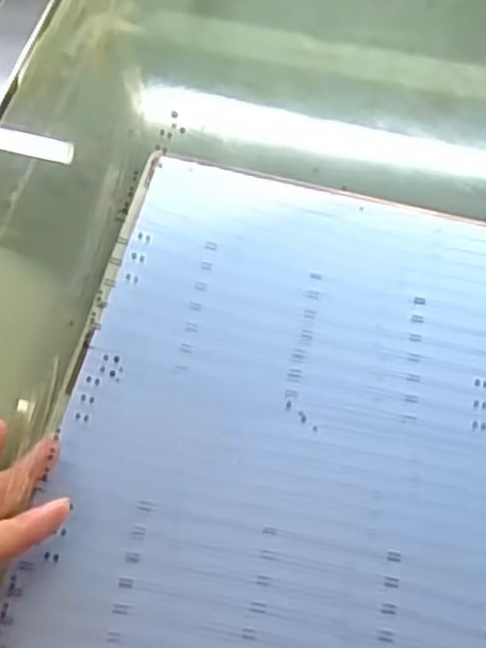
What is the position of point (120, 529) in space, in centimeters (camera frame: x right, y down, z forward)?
(-5.4, 9.0, 34.7)

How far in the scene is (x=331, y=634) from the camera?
33.0cm

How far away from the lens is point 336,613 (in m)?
0.33

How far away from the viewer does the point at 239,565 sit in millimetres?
341

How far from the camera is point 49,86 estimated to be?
46.1 cm

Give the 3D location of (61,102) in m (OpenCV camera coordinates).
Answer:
(-0.109, -0.133, 0.457)

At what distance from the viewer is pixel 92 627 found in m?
0.33

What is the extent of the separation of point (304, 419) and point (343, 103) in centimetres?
20.2

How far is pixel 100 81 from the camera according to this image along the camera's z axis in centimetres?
46.2

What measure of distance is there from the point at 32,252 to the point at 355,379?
18.8 cm

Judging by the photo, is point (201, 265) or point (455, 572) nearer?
point (455, 572)

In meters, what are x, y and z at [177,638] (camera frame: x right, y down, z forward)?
(-0.027, 0.130, 0.330)

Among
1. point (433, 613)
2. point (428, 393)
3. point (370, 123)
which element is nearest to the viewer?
point (433, 613)

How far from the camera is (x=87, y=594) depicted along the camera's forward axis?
336 mm

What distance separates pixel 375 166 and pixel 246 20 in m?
0.15

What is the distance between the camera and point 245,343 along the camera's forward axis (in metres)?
0.38

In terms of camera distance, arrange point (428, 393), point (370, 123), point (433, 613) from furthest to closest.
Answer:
point (370, 123)
point (428, 393)
point (433, 613)

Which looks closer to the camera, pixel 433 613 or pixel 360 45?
pixel 433 613

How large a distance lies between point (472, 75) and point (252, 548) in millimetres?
317

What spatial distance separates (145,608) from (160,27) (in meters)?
0.34

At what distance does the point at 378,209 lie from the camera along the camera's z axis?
412mm

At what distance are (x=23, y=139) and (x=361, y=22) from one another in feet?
0.75

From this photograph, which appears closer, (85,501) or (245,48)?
(85,501)
